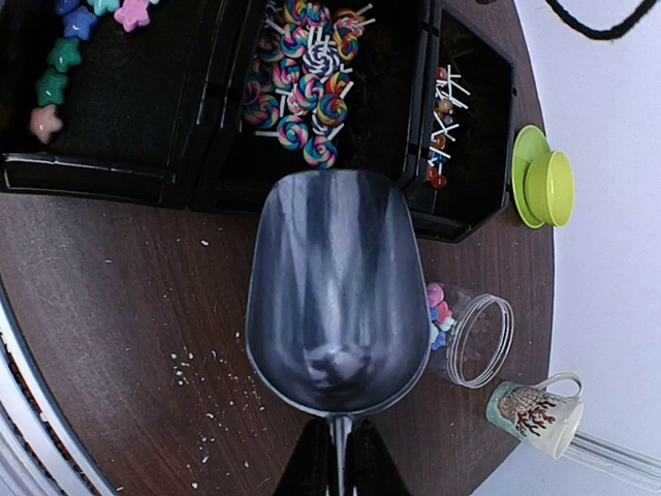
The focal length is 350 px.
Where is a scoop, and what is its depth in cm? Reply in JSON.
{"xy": [338, 324], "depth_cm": 11.5}
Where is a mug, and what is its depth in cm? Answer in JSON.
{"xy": [542, 419], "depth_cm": 39.2}
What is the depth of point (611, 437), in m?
0.50
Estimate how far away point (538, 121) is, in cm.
48.7
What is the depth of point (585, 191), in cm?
48.0
